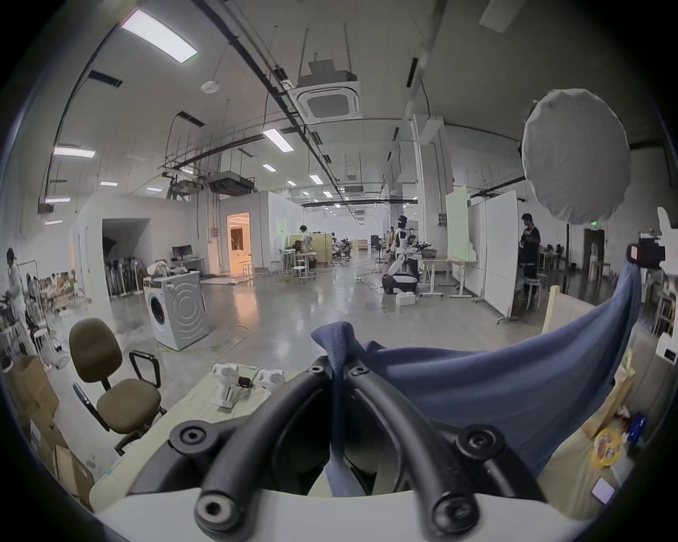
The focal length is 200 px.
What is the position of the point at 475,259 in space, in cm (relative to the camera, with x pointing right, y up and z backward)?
(252.2, 22.1, -316.1)

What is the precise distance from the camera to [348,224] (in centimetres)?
727.9

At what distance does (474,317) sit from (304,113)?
410.7 cm

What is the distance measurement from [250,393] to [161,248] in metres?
6.81

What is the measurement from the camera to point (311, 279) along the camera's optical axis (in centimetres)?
561.7

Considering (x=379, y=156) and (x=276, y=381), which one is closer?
(x=276, y=381)

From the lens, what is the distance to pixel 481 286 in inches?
120.00

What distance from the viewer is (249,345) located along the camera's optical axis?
2077mm

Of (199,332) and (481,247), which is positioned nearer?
(199,332)

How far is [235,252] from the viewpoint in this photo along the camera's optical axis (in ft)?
22.30

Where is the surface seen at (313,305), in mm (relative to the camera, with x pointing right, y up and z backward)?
(-461, -605, -3560)

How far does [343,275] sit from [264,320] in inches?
133.84

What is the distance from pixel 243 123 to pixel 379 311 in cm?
636.2

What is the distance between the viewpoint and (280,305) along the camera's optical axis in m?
3.58

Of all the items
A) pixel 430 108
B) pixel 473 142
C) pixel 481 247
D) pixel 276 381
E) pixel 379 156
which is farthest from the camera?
pixel 379 156

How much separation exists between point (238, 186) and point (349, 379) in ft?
24.38

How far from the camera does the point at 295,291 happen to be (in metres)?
4.52

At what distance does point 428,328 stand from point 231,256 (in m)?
6.84

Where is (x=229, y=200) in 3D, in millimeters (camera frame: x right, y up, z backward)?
(-4115, 2665, -6523)

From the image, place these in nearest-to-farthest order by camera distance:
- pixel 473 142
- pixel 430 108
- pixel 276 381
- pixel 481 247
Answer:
pixel 276 381 < pixel 481 247 < pixel 430 108 < pixel 473 142

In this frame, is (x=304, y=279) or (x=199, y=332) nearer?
(x=199, y=332)

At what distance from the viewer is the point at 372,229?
720.7 centimetres

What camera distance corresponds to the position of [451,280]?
15.041ft
